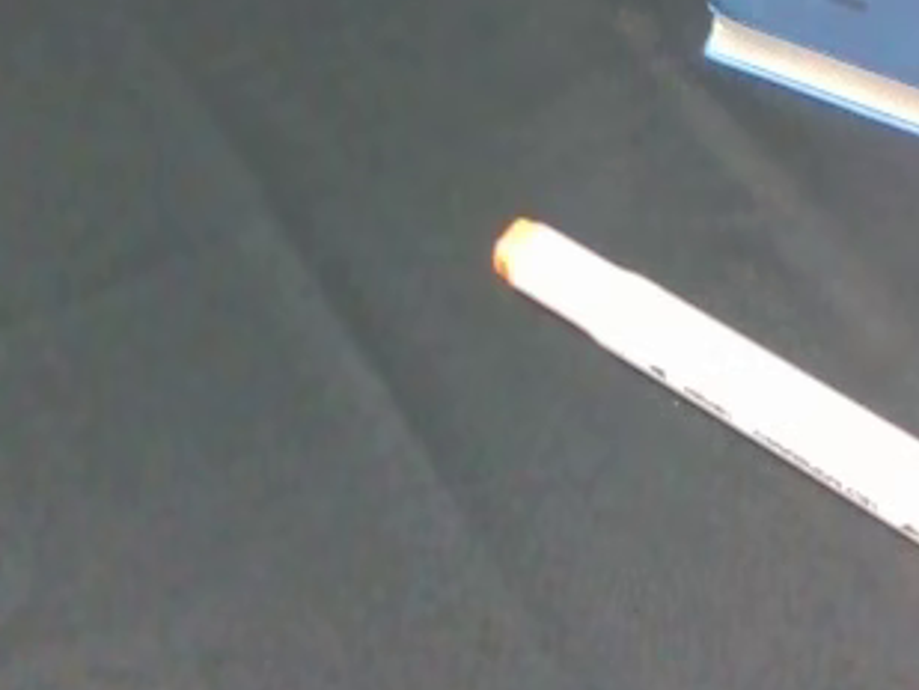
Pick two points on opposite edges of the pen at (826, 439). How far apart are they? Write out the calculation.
Real size ≈ 1.8 cm
Opposite edges: (806, 473), (851, 399)
Size in the image = sqrt((851 - 806)^2 + (473 - 399)^2) = 87 px
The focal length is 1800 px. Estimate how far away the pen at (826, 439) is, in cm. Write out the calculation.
Distance = focal length * real size / size in the image = 1800 * 1.8 / 87 = 37.2 cm
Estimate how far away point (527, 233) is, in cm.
41.3
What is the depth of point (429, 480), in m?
0.387
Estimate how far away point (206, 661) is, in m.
0.367
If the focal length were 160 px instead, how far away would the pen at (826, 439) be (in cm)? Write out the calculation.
Distance = focal length * real size / size in the image = 160 * 1.8 / 87 = 3.3 cm
